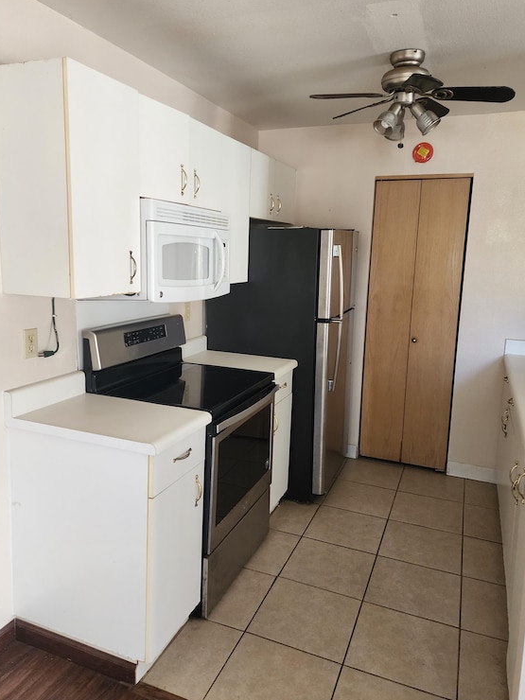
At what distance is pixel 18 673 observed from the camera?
76.6 inches

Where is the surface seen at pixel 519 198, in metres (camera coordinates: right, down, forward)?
(1.59, -0.94, 3.34)

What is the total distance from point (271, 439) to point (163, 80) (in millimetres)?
1895

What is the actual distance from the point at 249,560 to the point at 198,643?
23.1 inches

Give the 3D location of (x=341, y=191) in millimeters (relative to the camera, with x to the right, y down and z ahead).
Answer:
(546, -1105, 3743)

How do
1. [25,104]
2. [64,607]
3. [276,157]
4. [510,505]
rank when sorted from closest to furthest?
[25,104] < [64,607] < [510,505] < [276,157]

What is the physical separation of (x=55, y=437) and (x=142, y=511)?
0.41 m

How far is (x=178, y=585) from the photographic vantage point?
79.3 inches

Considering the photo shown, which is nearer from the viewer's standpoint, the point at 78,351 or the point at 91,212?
the point at 91,212

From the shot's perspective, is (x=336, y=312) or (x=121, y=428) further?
(x=336, y=312)

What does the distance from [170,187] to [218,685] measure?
1.89 meters

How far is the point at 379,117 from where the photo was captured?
257cm

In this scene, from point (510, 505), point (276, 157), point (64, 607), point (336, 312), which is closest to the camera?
point (64, 607)

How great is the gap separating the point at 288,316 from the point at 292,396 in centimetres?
48

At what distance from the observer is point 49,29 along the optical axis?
1957 millimetres

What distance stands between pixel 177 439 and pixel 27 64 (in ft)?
4.26

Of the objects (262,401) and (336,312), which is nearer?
(262,401)

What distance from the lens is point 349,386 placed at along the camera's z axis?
390 cm

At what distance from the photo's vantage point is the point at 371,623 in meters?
2.28

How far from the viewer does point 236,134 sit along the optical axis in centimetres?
351

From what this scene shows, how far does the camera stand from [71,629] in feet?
6.55

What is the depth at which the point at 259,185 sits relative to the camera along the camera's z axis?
3.15m

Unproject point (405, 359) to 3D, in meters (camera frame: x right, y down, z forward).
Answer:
(0.99, 0.07, 3.77)
